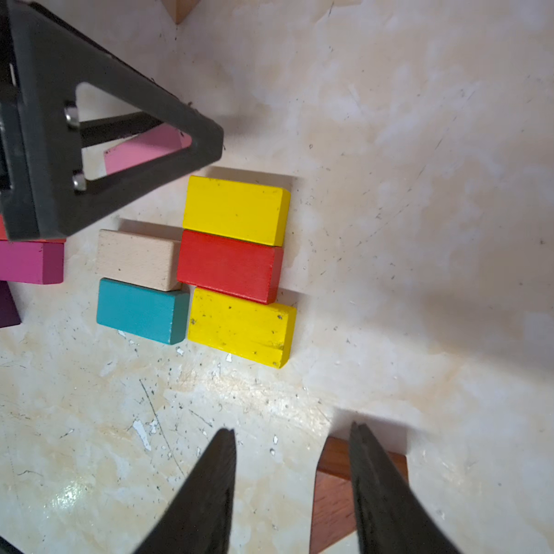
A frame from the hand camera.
forward gripper travel left to the brown triangle @ (330, 493): 1.0 inches.
the brown triangle @ (330, 493) lateral offset relative to the gripper: Right 0.7 inches.
vertical error from the tool axis to the brown triangle @ (330, 493), wrist view: Down 2.7 inches.
